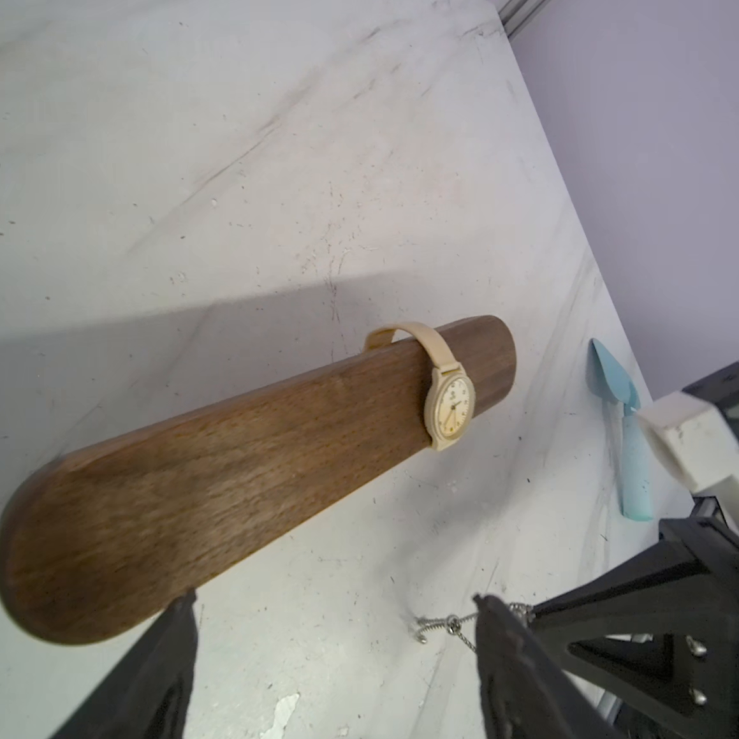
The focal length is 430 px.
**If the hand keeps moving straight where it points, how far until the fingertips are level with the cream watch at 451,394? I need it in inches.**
4.6

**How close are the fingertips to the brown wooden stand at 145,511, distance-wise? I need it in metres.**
0.066

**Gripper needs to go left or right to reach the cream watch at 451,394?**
right

